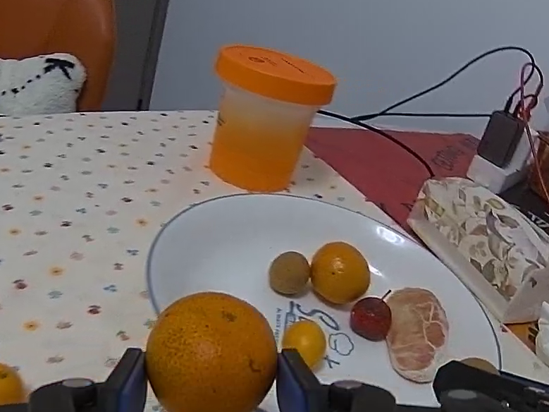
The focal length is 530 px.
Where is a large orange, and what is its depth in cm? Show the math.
Position in the image: (210, 349)
Edge pixels: (146, 358), (276, 358)
Size in the image = 276 - 146 = 130 px
Actual size ~ 3.6 cm
Distance from the camera = focal length * actual size / size in the image = 530 * 3.6 / 130 = 14.7 cm
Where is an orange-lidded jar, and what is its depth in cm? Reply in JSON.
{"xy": [273, 97], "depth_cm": 39.3}
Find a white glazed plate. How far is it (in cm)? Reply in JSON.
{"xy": [221, 244], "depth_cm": 32.4}
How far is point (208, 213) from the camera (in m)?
0.32
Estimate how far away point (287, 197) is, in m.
0.36
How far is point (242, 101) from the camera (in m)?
0.41
